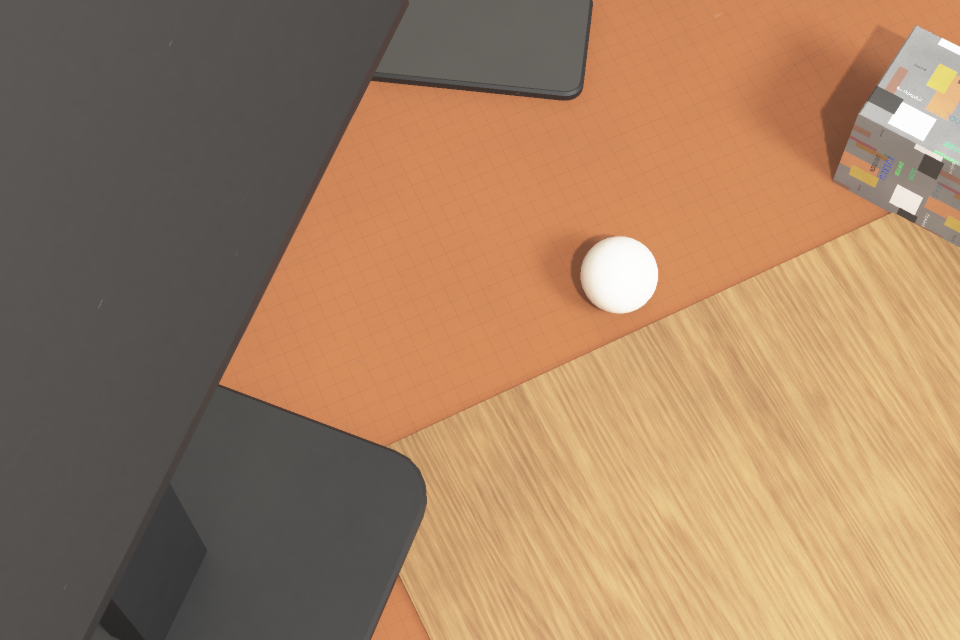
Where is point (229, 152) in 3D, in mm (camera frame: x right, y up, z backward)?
(-93, 62, -601)

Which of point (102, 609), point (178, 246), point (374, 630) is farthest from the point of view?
point (374, 630)

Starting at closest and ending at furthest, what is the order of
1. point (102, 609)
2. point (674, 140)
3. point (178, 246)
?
point (178, 246)
point (102, 609)
point (674, 140)

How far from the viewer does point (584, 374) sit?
33.11 inches

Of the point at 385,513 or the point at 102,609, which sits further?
the point at 385,513

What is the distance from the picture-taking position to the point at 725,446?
2.703ft

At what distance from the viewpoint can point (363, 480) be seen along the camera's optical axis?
807mm

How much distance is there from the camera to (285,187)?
2.231 ft

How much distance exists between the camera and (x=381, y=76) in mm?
914

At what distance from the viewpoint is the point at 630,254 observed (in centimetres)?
82.8

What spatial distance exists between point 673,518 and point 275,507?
198 mm

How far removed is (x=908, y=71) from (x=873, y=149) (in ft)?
0.14

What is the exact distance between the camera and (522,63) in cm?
91.5

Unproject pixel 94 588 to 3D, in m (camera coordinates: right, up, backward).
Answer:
(-0.148, -0.103, -0.623)

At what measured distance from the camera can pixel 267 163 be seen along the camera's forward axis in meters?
0.65

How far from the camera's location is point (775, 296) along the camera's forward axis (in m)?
0.86

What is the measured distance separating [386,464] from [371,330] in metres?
0.08

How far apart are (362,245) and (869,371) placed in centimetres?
27.6

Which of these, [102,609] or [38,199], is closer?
[38,199]

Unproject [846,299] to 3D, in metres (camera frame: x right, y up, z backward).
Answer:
(0.194, 0.011, -0.858)

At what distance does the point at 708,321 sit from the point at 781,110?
0.14 meters

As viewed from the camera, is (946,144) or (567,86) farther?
(567,86)
